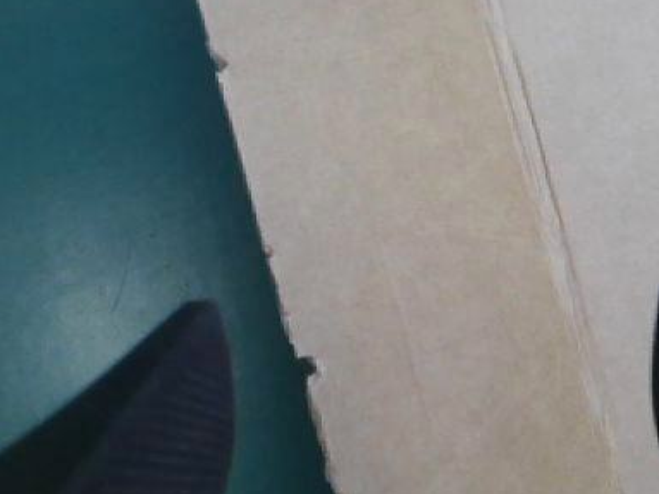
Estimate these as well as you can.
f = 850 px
From the fingertips, the distance to the teal-green cover at (26, 104) comes to 228 millimetres.
